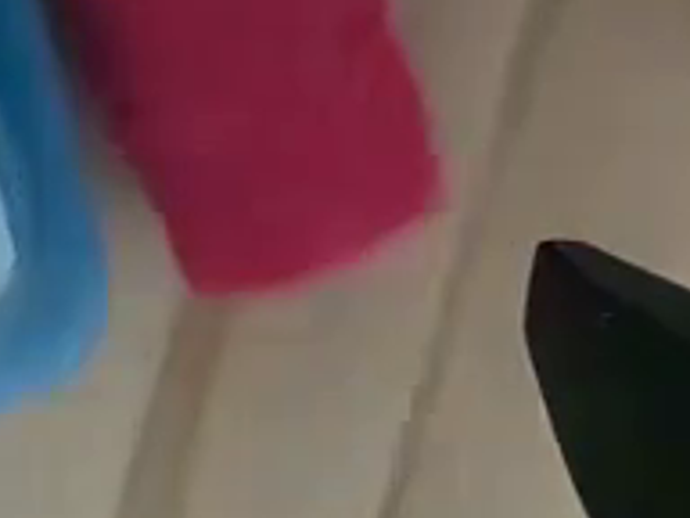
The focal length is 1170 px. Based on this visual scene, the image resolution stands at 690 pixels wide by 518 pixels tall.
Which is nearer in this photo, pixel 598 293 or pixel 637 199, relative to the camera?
pixel 598 293

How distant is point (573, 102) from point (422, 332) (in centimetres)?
4.6

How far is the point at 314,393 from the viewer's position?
0.647 feet

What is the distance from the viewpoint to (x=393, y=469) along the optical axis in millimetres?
205

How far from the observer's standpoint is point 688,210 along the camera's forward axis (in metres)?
0.215

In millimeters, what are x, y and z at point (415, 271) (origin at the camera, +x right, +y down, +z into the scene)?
(11, 2, 199)

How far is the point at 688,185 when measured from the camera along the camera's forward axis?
214mm

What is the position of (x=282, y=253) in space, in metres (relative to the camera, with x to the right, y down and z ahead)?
(-0.009, -0.001, 0.162)

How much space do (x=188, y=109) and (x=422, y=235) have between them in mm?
59

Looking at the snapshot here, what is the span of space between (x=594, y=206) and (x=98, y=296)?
0.313 ft

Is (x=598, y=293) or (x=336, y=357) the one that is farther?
(x=336, y=357)

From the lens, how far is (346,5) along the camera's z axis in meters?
0.157

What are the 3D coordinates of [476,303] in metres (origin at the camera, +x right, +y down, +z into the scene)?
(0.021, 0.007, 0.204)

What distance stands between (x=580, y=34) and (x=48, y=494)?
115 millimetres

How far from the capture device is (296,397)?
7.73 inches

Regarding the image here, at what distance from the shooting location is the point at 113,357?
0.184m

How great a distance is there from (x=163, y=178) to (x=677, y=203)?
0.098m

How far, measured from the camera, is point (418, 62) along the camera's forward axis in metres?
0.193

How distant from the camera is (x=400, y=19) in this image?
19.1cm
